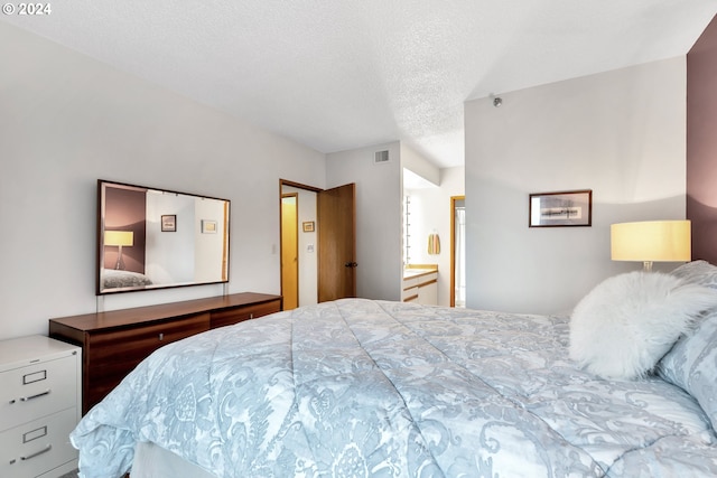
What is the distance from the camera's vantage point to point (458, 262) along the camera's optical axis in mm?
5828

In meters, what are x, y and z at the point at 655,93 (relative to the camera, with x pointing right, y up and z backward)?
(2.25, 1.10, -2.50)

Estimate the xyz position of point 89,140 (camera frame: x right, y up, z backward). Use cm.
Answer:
(-192, 70, -235)

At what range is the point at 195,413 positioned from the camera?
3.52 feet

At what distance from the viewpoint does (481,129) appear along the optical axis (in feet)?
10.3

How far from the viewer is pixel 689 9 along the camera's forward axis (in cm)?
194

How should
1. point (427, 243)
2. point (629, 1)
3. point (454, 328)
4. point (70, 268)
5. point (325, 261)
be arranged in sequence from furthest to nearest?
point (427, 243)
point (325, 261)
point (70, 268)
point (629, 1)
point (454, 328)

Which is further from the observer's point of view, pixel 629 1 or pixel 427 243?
pixel 427 243

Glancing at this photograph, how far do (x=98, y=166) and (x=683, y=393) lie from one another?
3267 mm

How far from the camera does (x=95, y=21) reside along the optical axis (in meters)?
1.99

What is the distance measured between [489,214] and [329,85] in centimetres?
184

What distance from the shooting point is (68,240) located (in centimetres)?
224

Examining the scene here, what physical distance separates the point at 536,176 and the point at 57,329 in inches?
146

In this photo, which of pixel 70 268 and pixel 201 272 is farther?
pixel 201 272

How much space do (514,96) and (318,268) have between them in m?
3.19

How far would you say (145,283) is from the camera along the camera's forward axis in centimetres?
264

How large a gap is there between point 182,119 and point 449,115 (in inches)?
103

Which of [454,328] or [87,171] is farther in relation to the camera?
[87,171]

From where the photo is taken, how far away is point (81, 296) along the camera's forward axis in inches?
90.4

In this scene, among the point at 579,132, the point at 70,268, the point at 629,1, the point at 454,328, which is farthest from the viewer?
the point at 579,132

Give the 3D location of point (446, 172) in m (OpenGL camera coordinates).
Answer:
(1.55, 1.16, -5.82)

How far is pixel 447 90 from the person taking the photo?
293 centimetres

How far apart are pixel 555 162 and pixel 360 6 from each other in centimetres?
204
